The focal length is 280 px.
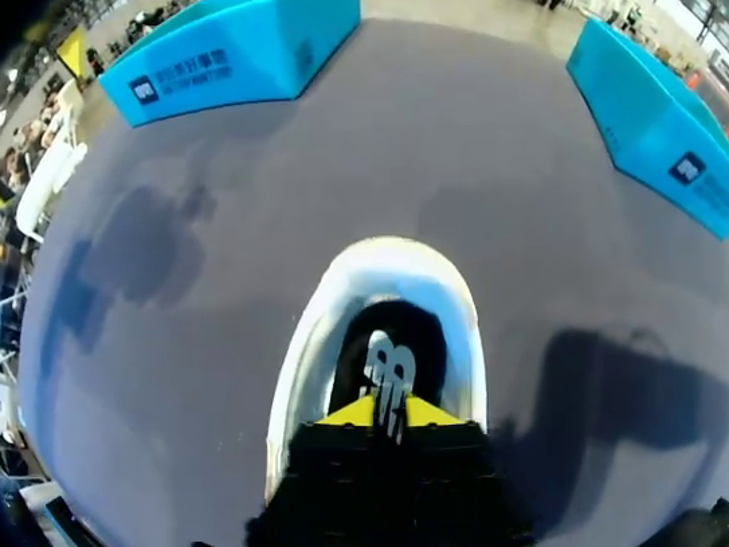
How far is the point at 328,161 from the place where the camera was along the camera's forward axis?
9.70 inches

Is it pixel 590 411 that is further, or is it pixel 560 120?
pixel 560 120

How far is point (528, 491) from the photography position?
0.457ft

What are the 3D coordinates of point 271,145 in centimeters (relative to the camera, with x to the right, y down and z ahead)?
(-9.8, -13.2, 26.1)

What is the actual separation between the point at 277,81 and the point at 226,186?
0.142 m

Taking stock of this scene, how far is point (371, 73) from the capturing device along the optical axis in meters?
0.302

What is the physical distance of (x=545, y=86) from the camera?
0.967 feet

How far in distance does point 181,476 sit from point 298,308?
0.189 meters

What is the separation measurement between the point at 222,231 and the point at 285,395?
18.0 cm

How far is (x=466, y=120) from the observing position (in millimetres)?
260

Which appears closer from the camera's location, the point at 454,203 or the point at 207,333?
the point at 207,333

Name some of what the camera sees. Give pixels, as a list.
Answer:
- upright shoe tongue [385, 363]

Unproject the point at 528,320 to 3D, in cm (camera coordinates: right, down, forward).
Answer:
(12.3, 3.4, 18.5)

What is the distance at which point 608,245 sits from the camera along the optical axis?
201 millimetres

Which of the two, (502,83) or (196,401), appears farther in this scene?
(502,83)

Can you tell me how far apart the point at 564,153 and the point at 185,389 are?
443 millimetres

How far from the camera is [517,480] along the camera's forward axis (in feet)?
0.473

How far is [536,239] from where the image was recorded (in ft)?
0.680
